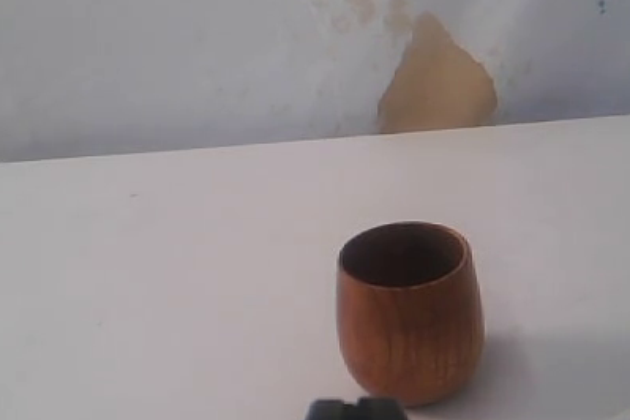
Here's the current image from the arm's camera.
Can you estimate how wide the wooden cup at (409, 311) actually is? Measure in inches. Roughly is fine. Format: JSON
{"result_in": 3}

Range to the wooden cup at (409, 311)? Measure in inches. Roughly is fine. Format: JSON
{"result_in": 14}

